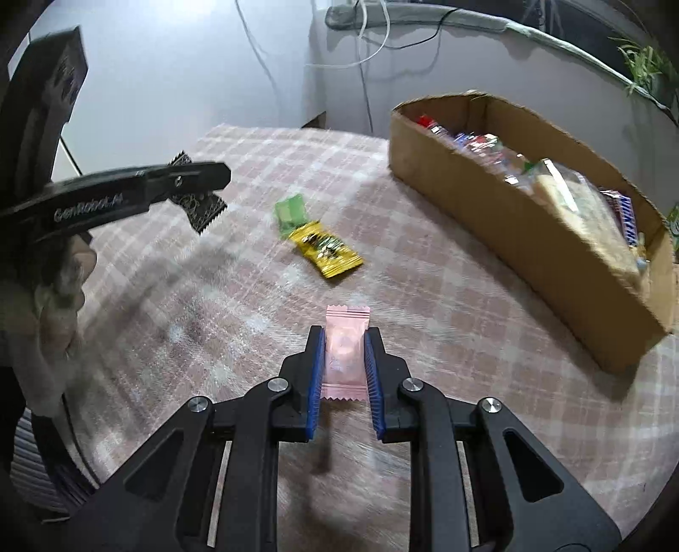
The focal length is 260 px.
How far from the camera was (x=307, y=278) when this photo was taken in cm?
16.4

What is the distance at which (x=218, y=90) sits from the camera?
34.4 cm

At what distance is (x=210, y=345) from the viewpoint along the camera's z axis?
5.45 inches

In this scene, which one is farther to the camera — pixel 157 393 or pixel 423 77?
pixel 423 77

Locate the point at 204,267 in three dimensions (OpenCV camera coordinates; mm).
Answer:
(-102, 0, 177)

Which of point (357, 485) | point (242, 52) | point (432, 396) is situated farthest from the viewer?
point (242, 52)

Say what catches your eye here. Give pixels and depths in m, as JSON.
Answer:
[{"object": "cardboard box", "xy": [530, 237], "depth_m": 0.120}, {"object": "pink sachet", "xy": [345, 352], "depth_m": 0.114}]

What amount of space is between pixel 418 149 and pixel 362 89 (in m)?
0.550

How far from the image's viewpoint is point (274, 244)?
0.604ft

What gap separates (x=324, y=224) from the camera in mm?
191

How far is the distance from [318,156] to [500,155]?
0.179m

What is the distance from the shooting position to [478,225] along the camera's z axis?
0.524 feet

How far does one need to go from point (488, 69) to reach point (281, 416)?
0.654m

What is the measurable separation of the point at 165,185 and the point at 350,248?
0.121m

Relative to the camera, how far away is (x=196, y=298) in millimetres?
160

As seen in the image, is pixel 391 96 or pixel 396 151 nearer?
pixel 396 151

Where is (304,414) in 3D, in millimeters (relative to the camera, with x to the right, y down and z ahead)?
(-11, 43, 68)

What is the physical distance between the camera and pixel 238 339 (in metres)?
0.141
